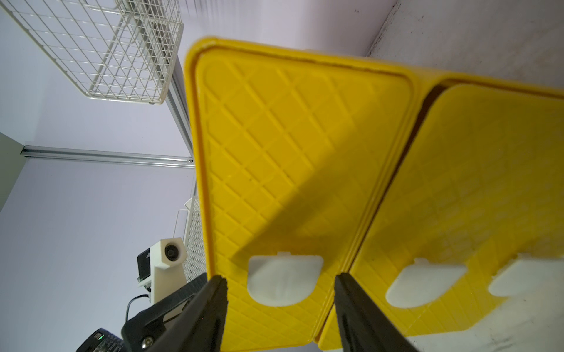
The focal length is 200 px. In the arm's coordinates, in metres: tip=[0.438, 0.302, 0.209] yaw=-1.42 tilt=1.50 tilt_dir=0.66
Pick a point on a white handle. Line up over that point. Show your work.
White handle: pixel (285, 283)
Going straight down, the gripper lands at: (305, 285)
Gap right in the image ≈ -0.001 m
Gap up in the image ≈ 0.000 m
Image right, in the arm's axes = (cos(yaw), sin(yaw)) = (cos(-1.42), sin(-1.42)) = (0.150, -0.989)
Image up, in the arm's axes = (-sin(yaw), cos(yaw)) = (0.989, 0.150)
Move = gap right × image right + gap up × image up = -0.001 × (0.150, -0.989) + 0.000 × (0.989, 0.150) = (0.000, 0.001) m
New position = tip + move = (0.438, 0.302) + (0.000, 0.001) = (0.438, 0.303) m
Length of the move = √(0.000² + 0.001²) = 0.001 m
Already lined up (within 0.02 m)? 0.001 < 0.02, so yes
